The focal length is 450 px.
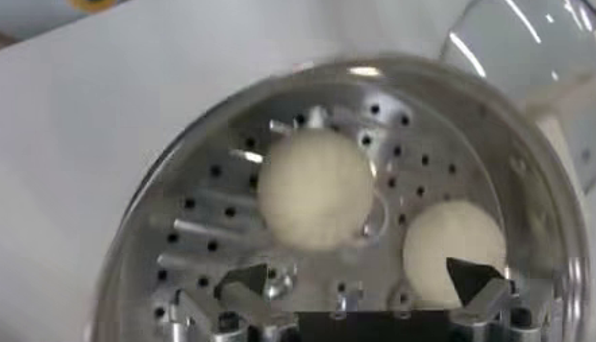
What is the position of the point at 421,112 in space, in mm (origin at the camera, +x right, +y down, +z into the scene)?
(88, -42, 311)

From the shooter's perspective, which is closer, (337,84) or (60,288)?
(337,84)

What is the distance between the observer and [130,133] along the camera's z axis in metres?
0.406

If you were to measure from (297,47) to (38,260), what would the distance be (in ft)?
0.976

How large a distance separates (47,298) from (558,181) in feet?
1.356

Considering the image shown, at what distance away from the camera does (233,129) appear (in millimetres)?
281

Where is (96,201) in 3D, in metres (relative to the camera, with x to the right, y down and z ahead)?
(-0.174, 0.026, 0.402)

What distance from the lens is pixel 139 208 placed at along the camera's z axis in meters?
0.217

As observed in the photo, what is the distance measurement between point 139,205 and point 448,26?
0.404 metres

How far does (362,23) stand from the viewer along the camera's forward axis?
1.501 ft

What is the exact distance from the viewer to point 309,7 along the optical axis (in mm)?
442

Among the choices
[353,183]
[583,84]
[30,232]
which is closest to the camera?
[353,183]

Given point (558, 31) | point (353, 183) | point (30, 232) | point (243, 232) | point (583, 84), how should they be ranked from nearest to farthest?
1. point (353, 183)
2. point (243, 232)
3. point (30, 232)
4. point (583, 84)
5. point (558, 31)

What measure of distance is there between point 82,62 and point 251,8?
0.509ft

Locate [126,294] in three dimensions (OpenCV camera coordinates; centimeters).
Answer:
(-9.6, 6.9, 25.9)

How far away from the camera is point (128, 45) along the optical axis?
40.1cm

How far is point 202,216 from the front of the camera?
281 millimetres

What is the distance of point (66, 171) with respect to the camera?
0.395 metres

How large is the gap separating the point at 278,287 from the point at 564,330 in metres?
0.199

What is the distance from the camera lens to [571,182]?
0.894 ft

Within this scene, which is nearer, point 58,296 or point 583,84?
point 58,296

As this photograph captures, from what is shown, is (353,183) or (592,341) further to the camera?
(592,341)

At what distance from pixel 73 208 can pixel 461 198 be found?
0.324 m
